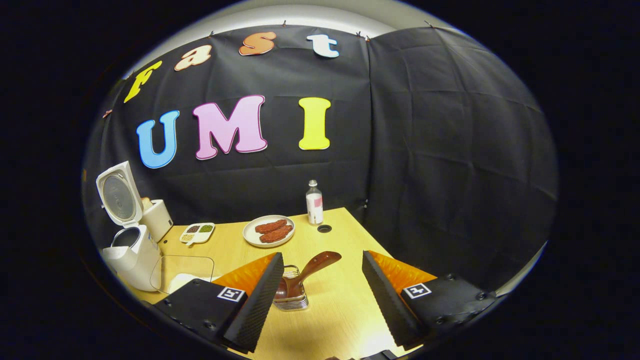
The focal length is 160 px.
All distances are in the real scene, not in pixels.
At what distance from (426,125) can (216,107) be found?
0.976 meters

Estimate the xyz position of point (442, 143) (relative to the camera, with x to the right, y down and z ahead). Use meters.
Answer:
(0.525, -0.202, 0.527)

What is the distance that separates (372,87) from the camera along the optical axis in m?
0.792

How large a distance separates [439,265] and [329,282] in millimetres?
646

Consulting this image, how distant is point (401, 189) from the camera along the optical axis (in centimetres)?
76.1

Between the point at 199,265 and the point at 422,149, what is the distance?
1.039 meters

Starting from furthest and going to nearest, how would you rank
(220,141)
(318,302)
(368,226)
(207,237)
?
(368,226) → (220,141) → (207,237) → (318,302)

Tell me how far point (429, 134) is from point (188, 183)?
1172mm

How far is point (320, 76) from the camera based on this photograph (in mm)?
699

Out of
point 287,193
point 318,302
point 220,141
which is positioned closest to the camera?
point 318,302

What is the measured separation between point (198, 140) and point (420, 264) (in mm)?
1335

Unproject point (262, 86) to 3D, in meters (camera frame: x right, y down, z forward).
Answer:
(-0.284, -0.534, 0.600)

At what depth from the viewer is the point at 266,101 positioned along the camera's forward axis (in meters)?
0.634

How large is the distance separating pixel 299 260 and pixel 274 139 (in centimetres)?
59.0

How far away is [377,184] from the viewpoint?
904mm

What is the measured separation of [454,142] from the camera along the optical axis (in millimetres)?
474

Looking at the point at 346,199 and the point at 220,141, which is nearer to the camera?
the point at 220,141

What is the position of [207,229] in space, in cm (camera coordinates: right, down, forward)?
(-49.3, 22.3, 53.9)

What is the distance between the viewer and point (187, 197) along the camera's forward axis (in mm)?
598

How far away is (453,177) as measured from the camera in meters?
0.503

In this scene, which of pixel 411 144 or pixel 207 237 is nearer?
pixel 207 237

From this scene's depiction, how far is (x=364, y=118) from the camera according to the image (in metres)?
0.862

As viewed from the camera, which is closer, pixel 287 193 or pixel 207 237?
pixel 207 237
